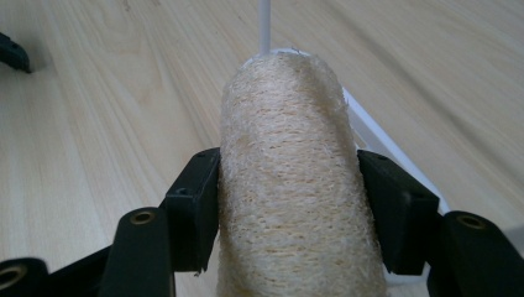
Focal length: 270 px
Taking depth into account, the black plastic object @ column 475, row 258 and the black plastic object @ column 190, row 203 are 74 millimetres apart.
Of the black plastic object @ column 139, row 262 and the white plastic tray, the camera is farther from the white plastic tray.
